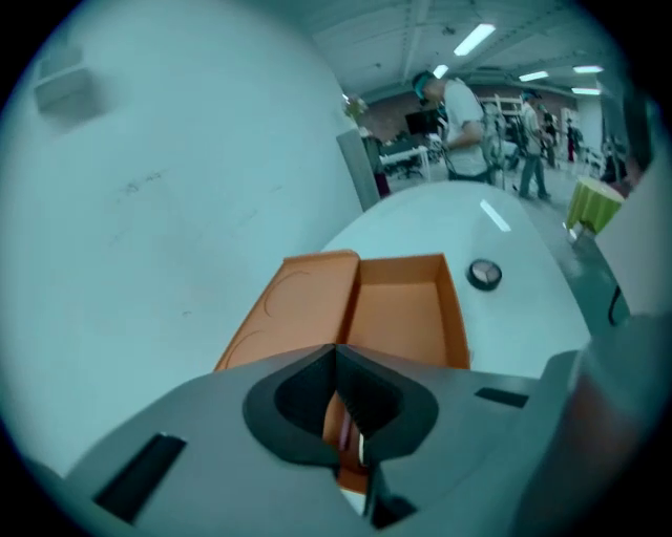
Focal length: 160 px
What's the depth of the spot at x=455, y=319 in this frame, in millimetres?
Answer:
132 mm
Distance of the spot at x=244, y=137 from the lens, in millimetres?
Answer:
269 mm
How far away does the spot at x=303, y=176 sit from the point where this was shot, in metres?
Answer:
0.474 m
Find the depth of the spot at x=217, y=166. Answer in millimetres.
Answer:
226 mm
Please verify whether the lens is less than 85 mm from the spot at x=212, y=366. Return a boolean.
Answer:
false
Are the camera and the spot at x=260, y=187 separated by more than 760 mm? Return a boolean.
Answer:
false
